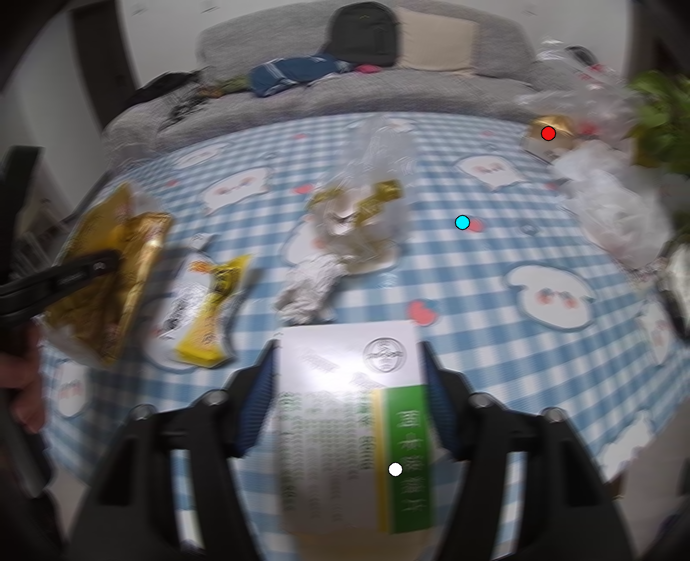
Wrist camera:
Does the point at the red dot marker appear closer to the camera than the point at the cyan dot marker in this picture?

no

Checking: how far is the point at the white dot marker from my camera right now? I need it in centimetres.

8.0

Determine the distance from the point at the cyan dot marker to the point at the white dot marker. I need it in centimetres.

22.9

